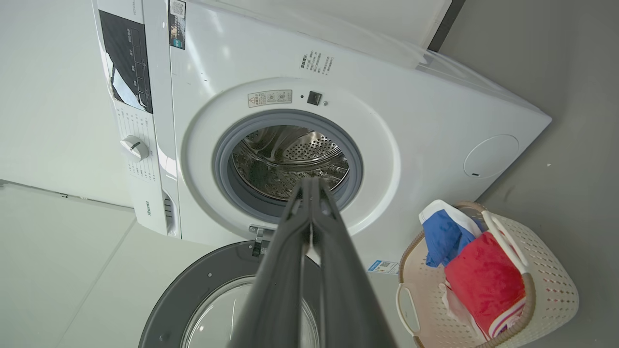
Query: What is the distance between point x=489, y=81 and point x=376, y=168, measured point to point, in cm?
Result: Close to 36.0 cm.
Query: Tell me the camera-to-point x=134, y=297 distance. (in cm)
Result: It's roughly 115.6 cm from the lens.
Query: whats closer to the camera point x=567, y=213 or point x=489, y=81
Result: Point x=567, y=213 sits closer.
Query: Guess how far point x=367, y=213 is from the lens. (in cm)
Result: Roughly 62.2 cm.
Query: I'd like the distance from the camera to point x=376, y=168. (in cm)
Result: Close to 53.2 cm.
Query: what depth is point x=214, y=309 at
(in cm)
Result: 53.7 cm.
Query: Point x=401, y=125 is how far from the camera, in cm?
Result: Approximately 44.4 cm.
